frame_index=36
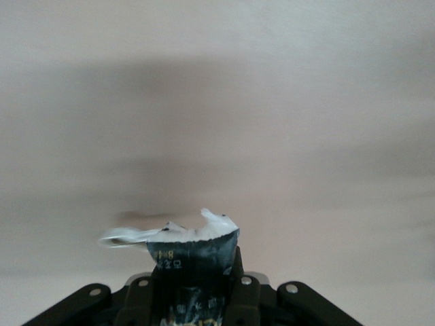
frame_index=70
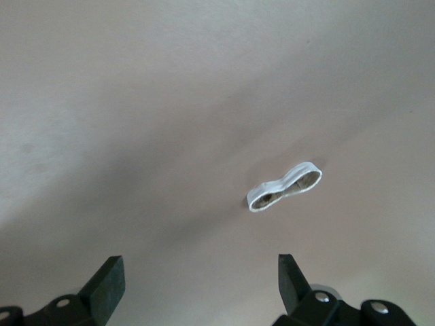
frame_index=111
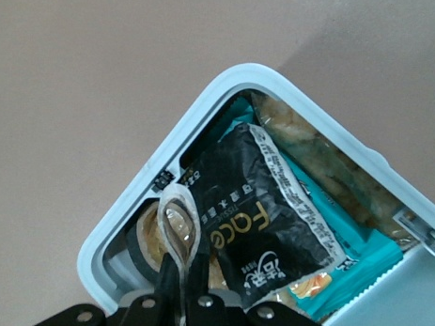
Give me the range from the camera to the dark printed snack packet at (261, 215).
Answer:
16.4cm.
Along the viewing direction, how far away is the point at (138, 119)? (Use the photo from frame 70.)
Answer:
22.4cm.
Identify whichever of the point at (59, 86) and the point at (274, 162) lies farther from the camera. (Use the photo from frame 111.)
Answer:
The point at (59, 86).
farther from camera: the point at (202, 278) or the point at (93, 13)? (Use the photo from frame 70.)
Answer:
The point at (202, 278).
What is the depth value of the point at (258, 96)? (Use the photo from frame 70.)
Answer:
22.8cm.
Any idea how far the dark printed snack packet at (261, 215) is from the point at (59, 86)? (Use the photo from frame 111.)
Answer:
22.7cm.
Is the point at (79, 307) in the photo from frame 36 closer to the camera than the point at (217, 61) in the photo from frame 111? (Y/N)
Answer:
Y.
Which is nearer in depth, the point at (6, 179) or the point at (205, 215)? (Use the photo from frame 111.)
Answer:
The point at (205, 215).
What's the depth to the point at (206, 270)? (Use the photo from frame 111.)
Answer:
14.7cm.
